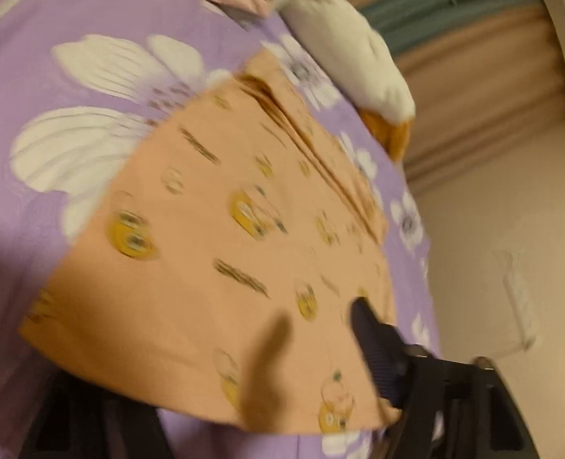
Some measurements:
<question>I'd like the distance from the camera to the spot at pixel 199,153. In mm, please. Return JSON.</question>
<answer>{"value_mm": 150}</answer>
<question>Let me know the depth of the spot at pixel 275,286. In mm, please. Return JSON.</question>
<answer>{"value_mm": 157}</answer>
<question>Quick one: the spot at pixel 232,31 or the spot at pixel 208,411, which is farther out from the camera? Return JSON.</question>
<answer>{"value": "spot at pixel 232,31"}</answer>
